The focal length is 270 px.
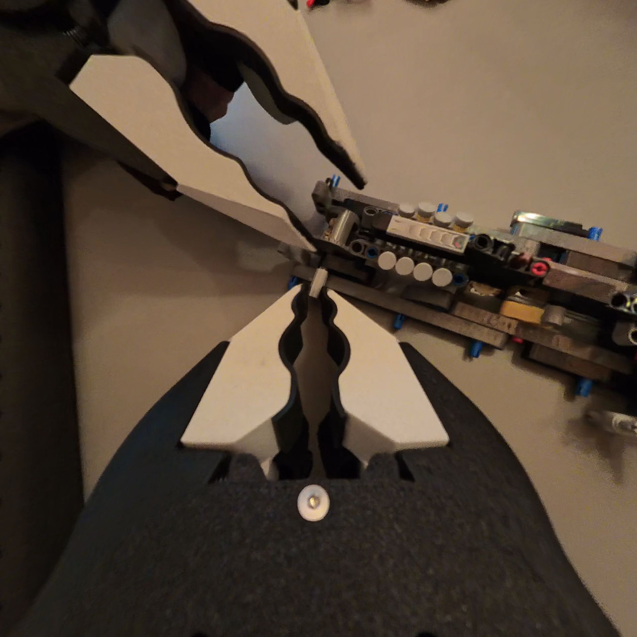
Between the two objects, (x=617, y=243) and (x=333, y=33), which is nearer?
(x=617, y=243)

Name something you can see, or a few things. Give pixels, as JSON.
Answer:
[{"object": "small grey peg", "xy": [316, 284]}]

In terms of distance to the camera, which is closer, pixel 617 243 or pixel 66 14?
pixel 66 14

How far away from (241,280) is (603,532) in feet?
0.703

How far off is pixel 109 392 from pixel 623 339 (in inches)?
10.27

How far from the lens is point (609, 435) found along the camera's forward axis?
124mm

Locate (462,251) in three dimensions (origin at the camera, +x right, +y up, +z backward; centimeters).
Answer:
(6.1, 2.9, -11.4)

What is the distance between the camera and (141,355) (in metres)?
0.163

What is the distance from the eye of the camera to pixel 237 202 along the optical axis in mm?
110

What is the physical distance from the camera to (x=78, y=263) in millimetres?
185

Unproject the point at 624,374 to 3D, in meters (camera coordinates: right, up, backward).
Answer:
(0.141, -0.026, -0.123)

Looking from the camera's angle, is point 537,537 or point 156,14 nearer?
point 537,537

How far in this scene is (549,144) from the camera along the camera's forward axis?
0.534 feet

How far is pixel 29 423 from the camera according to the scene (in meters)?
0.143

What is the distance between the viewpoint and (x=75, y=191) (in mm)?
201

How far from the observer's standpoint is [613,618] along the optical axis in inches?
4.28

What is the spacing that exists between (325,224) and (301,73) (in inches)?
2.99

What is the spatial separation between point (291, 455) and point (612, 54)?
0.316 metres
